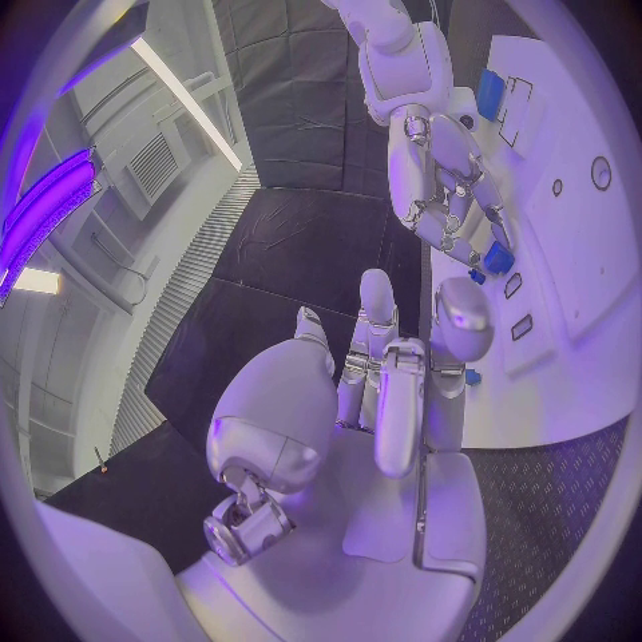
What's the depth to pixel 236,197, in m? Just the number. 1.352
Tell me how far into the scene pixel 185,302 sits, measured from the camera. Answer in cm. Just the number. 102.7
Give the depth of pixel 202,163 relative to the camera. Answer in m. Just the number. 1.701
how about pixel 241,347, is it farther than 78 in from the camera Nope
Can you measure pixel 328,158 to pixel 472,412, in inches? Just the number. 50.9
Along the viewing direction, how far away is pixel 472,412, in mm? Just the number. 152
